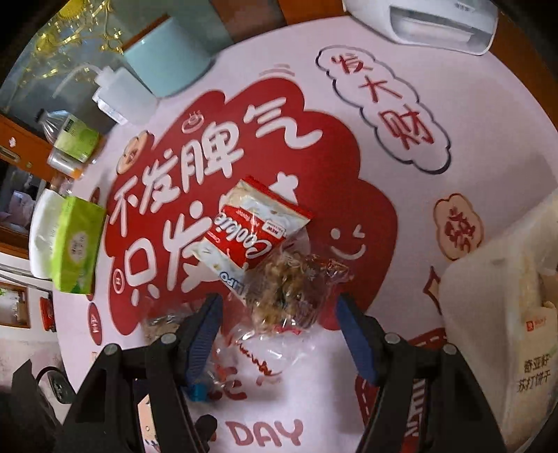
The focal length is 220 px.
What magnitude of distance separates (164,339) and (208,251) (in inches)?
3.35

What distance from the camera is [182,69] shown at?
21.4 cm

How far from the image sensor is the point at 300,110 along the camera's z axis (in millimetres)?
177

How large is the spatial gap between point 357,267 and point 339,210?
42 mm

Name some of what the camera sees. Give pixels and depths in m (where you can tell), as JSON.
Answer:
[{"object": "cookie packet", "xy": [250, 226], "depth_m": 0.145}, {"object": "white bin", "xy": [488, 296]}]

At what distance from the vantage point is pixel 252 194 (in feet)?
0.514

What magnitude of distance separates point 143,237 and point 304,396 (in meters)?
0.215

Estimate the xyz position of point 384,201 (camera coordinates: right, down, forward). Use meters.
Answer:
(0.076, -0.028, 0.140)

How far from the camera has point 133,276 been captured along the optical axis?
19.2 centimetres

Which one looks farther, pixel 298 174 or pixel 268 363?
pixel 298 174

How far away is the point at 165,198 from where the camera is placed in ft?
0.651

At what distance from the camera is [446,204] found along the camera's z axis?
0.410 ft

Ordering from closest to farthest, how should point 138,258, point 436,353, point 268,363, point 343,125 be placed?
1. point 436,353
2. point 268,363
3. point 343,125
4. point 138,258

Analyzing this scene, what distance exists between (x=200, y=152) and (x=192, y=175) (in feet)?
0.092

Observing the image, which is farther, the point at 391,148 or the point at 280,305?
the point at 391,148

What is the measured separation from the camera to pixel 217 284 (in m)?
0.162

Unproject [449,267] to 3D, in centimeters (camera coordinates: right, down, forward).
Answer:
(11.1, 1.8, 10.6)

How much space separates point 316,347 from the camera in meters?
0.132
